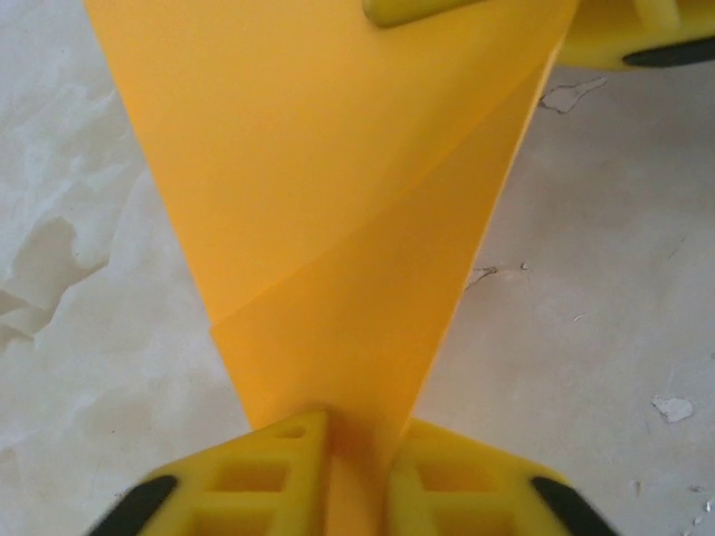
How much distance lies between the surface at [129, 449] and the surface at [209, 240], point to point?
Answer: Roughly 6.5 centimeters.
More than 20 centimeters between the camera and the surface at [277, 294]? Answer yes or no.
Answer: No.
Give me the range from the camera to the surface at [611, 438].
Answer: Roughly 10.1 centimeters.
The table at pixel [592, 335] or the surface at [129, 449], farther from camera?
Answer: The surface at [129, 449].
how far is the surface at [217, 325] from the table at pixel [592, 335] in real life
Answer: Roughly 9.6 centimeters.
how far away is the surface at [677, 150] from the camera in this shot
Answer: Roughly 10.4 centimeters.
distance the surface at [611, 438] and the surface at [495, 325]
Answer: Roughly 3.6 centimeters.
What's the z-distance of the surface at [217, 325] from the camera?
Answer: Roughly 12.2 centimeters.
